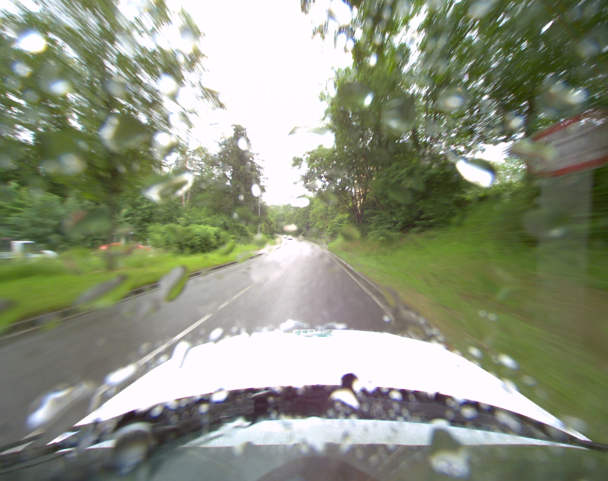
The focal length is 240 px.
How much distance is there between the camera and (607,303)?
428 centimetres

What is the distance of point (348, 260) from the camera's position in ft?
47.9

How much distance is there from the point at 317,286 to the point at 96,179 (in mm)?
9276

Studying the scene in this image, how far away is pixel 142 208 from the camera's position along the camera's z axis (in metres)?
29.9

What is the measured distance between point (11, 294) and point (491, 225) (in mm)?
14440

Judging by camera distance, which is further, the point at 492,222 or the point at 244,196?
the point at 244,196

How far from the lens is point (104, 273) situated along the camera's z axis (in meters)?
8.39

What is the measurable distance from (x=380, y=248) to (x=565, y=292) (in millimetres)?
14576

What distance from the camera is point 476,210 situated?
44.0ft

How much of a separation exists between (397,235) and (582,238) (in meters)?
11.9

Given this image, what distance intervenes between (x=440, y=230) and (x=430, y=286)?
904cm

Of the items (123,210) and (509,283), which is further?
(123,210)

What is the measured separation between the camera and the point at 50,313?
4.98m

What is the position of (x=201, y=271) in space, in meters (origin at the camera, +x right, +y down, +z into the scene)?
(-4.71, 1.39, 11.26)

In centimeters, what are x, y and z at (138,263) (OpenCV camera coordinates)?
(-780, 109, 1166)

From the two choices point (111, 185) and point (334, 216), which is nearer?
point (111, 185)

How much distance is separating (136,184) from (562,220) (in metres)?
15.7

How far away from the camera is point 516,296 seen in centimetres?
559

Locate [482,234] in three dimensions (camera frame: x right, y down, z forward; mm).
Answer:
(8244, -285, 10898)

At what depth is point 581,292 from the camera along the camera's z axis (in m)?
4.81

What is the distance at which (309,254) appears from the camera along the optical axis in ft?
72.2

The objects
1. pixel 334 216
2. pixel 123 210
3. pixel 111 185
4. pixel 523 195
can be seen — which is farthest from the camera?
pixel 334 216

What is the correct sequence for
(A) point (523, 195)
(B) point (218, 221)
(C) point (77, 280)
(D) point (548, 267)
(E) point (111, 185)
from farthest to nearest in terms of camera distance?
1. (B) point (218, 221)
2. (E) point (111, 185)
3. (A) point (523, 195)
4. (C) point (77, 280)
5. (D) point (548, 267)
